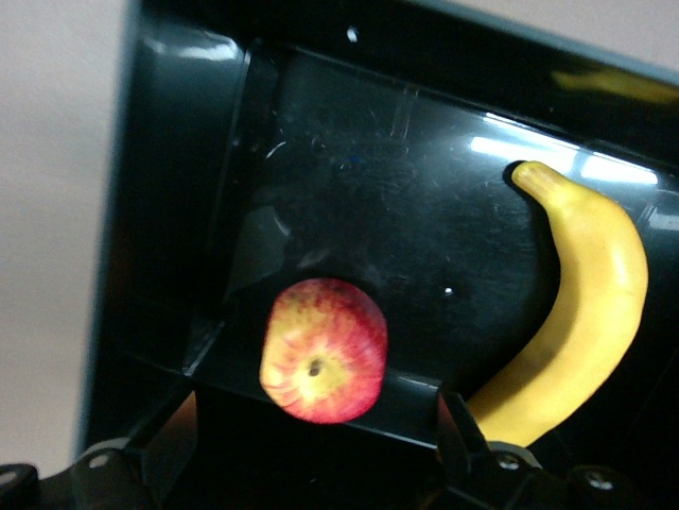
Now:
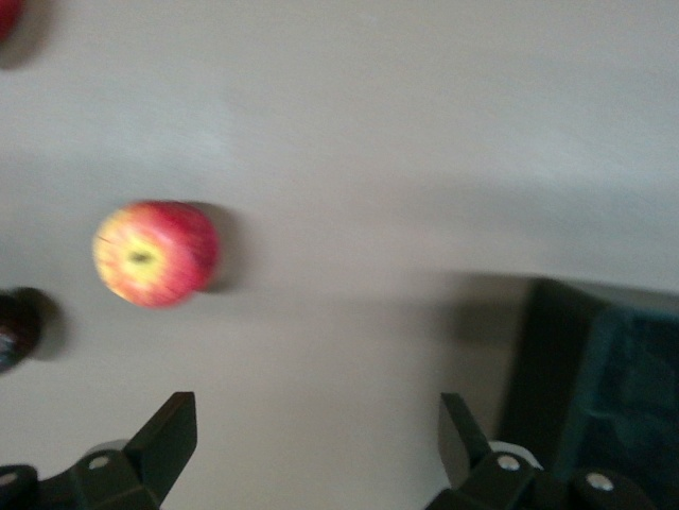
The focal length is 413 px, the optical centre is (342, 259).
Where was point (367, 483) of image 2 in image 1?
[50, 306]
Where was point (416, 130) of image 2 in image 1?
out of view
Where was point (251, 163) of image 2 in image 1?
out of view
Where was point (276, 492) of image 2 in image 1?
out of view
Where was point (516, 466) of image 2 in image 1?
on the gripper
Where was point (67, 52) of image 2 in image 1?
out of view
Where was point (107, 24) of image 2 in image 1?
out of view
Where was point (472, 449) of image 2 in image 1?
on the gripper
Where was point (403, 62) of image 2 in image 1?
out of view
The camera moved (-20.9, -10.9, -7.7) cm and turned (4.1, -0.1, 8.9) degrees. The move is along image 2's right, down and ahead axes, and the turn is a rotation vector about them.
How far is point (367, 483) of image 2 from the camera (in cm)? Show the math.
In image 1: (50, 306)
Lens distortion: small
With the camera's turn undone = (50, 306) rotated by (-4.1, 0.1, -8.9) degrees = (60, 381)
Disparity in x = 60 - 367 = -307 px
Pixels from centre = 60 - 342 = -282 px
Depth = (focal length * move right - pixels from centre * move ahead) / disparity = (413 * (-20.9) - (-282) * (-7.7)) / (-307) = (-8631.7 - 2171.4) / (-307) = -10803.1 / (-307) = 35.2 cm
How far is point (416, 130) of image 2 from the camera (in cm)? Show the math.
In image 1: out of view, so can't triangulate
Depth by eye ~ 28.9 cm
